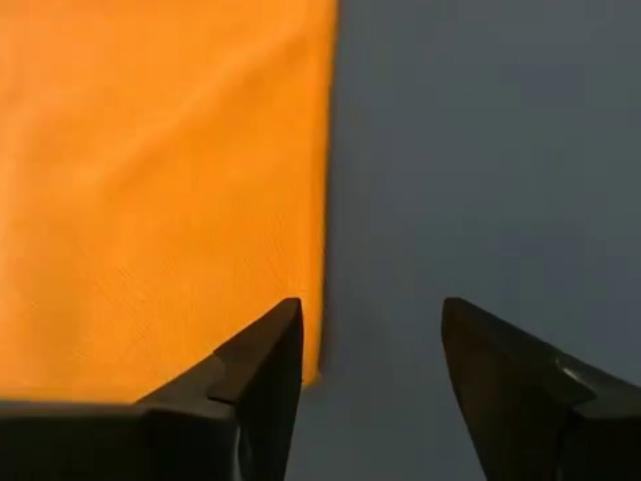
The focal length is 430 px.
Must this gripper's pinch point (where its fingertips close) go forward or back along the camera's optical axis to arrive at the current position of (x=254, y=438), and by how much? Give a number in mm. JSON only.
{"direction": "back", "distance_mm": 44}

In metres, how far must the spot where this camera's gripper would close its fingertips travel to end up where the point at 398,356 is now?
0.058

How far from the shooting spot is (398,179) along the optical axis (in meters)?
0.181

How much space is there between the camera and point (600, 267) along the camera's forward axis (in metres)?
0.163

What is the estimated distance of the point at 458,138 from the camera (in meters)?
0.184

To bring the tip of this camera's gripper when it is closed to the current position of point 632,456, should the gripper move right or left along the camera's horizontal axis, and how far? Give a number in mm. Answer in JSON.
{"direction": "right", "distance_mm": 21}

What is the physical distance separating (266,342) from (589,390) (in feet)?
0.171

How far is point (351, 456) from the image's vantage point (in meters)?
0.151

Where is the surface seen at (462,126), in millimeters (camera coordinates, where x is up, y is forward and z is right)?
(49, 186, 62)

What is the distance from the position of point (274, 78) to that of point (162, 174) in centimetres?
6.5

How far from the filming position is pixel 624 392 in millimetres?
60

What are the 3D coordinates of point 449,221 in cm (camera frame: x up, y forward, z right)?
(0.8, 17.4, 5.2)

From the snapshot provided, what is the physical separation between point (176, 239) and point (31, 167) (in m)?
0.081

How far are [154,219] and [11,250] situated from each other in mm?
64

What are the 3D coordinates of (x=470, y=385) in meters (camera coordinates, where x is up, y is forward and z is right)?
(-0.030, 0.087, 0.031)

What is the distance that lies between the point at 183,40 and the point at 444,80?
124mm

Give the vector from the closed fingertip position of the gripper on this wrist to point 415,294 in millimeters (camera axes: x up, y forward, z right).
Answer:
(-1, 57, 24)

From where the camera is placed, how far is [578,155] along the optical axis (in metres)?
0.177

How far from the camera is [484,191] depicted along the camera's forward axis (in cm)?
17.6

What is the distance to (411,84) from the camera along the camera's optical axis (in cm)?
19.4

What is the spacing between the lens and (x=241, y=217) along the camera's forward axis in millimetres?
177

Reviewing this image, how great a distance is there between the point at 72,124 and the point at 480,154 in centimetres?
18.3
